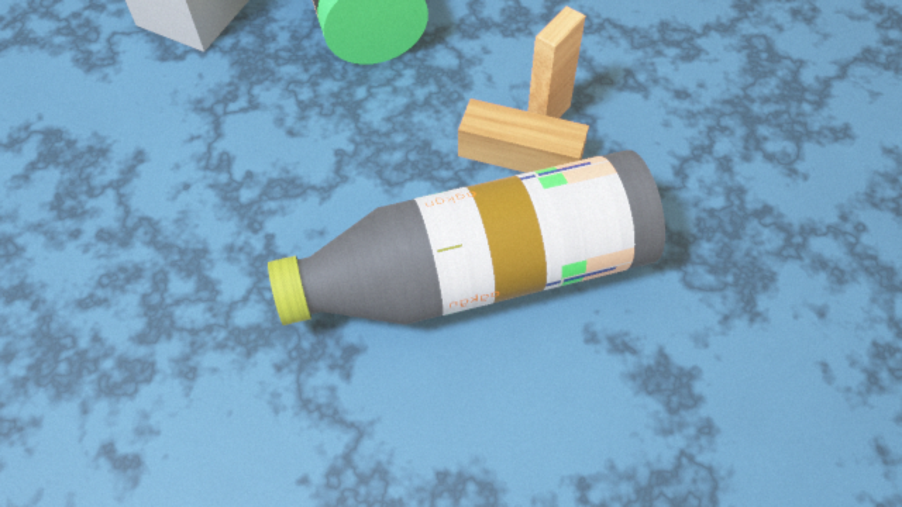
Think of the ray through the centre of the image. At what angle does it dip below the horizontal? approximately 59°
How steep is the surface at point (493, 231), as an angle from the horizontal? approximately 22°
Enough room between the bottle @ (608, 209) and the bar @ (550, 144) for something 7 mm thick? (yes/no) yes
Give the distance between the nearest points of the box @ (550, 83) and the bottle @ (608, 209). approximately 46 mm
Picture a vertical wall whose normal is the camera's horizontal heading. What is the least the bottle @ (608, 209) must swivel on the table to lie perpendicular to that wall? approximately 76°
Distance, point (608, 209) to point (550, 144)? approximately 71 mm
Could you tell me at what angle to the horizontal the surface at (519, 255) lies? approximately 48°
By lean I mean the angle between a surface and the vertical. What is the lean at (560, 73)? approximately 0°
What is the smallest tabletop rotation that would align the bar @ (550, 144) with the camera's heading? approximately 72°
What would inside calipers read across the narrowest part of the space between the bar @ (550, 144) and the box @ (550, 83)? approximately 4 mm
